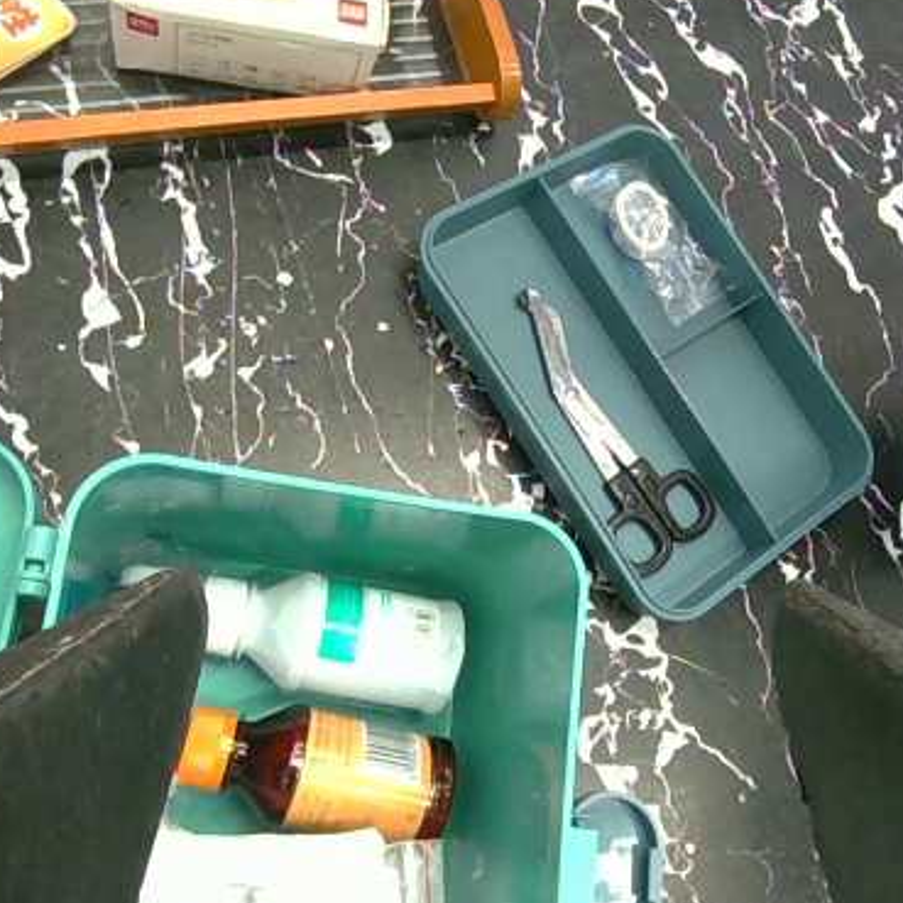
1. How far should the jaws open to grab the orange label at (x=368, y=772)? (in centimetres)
4.7 cm
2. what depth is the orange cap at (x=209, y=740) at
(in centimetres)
34.0 cm
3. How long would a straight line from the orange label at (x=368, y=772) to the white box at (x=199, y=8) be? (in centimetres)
30.8 cm
